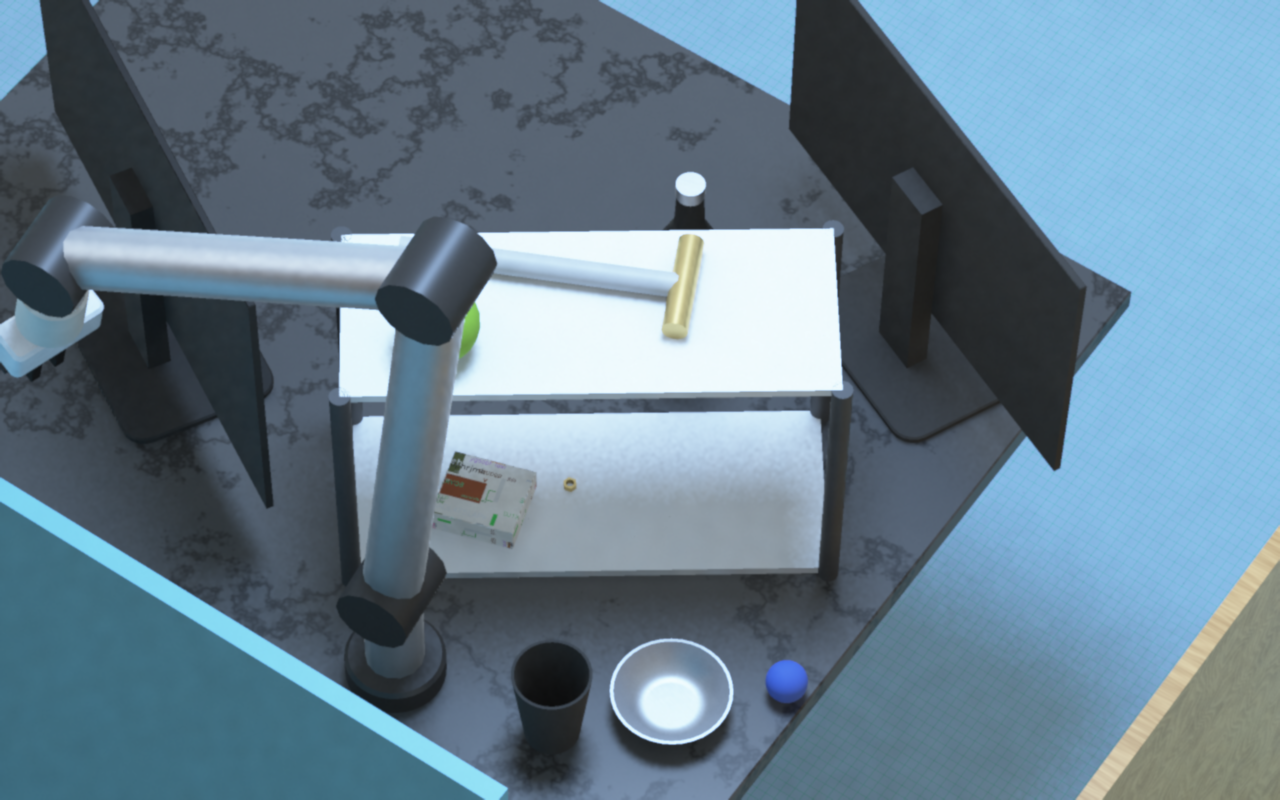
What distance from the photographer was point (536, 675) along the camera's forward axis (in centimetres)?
493.2

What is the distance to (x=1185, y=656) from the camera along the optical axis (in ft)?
15.51

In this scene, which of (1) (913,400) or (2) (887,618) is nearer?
(1) (913,400)

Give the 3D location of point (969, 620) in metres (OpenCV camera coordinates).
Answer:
(0.393, 0.263, 5.906)

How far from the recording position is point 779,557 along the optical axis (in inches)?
199.73

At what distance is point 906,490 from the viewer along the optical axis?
5134 mm

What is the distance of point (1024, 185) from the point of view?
20.595 ft

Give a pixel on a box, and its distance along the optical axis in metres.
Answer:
(484, 499), 5.074 metres

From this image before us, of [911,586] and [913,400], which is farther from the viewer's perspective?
[911,586]

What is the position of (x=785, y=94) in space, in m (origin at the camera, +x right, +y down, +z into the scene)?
(0.187, -0.392, 6.356)

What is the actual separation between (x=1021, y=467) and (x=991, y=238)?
114.0 centimetres

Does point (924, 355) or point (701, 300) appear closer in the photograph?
point (701, 300)

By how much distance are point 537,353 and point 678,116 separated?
0.66 metres

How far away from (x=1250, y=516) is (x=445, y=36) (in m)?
1.22

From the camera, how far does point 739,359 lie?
4.82m

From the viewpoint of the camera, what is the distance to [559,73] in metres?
5.44

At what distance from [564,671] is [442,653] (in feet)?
0.43

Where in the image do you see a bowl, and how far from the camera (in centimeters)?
(671,691), 498.8 centimeters

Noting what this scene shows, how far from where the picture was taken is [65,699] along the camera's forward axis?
4.66 meters
